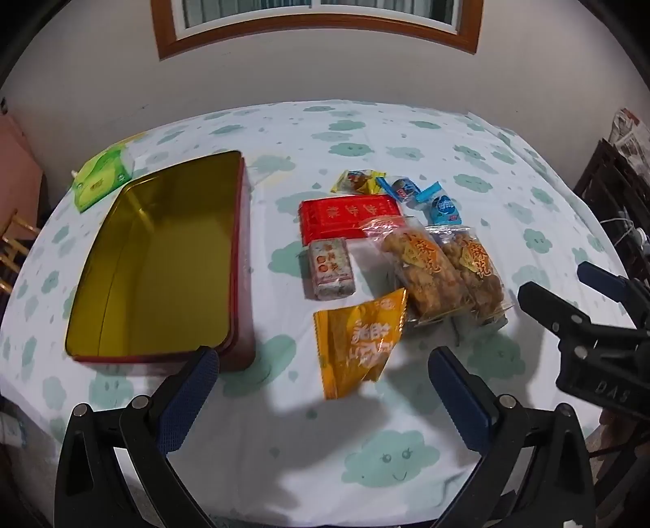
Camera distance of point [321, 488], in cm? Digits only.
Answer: 12.4
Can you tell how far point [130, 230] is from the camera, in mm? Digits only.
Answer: 255
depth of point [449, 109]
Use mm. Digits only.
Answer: 974
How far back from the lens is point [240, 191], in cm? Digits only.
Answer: 21.5
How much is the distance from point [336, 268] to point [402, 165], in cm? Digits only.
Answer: 22.2
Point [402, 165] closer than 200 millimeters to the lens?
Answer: nope
